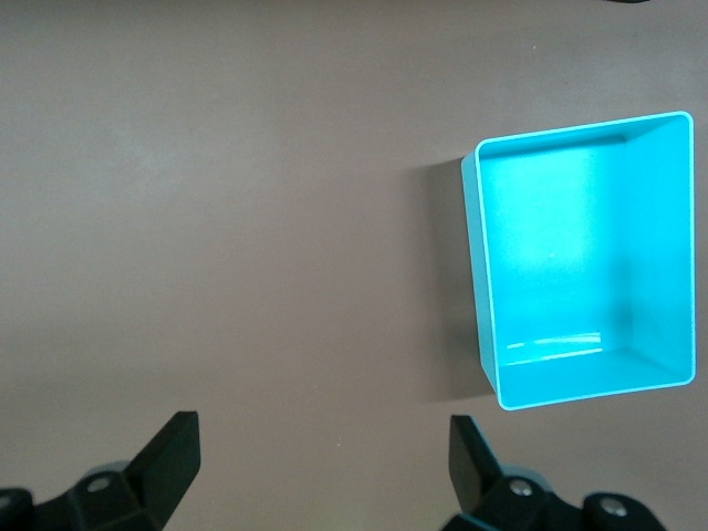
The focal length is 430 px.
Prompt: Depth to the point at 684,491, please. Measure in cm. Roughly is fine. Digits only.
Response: 67

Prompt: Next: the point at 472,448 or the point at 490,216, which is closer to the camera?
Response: point at 472,448

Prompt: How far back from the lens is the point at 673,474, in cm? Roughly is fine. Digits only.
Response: 66

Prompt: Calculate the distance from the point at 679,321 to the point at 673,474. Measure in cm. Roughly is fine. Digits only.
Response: 30

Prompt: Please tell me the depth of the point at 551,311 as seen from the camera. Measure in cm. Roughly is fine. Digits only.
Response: 62

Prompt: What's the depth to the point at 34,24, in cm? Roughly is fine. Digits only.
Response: 55

